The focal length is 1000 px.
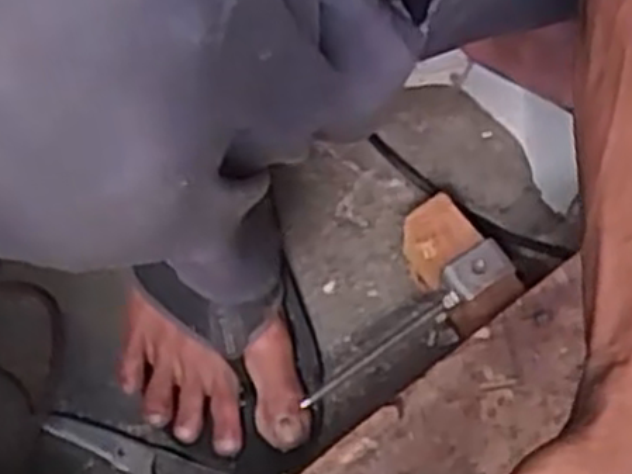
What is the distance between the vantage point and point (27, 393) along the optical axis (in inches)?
25.83

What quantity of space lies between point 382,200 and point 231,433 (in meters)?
0.19

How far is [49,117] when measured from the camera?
0.25 meters

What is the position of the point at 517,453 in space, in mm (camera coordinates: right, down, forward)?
(107, 115, 517)

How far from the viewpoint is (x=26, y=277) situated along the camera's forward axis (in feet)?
2.25

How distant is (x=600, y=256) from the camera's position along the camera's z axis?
1.118 ft

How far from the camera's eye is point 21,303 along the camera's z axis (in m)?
0.68

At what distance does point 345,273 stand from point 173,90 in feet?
1.41

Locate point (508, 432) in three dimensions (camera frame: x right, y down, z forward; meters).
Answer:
(0.103, 0.105, 0.523)

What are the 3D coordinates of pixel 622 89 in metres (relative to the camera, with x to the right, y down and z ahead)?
(0.112, -0.053, 0.361)

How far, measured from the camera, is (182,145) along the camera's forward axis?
271 mm

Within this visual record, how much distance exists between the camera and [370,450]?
1.727 feet

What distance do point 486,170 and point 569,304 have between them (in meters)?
0.17

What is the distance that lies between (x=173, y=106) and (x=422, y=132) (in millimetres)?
465

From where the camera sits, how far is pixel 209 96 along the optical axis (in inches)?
10.61

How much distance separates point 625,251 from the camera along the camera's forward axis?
1.090 feet
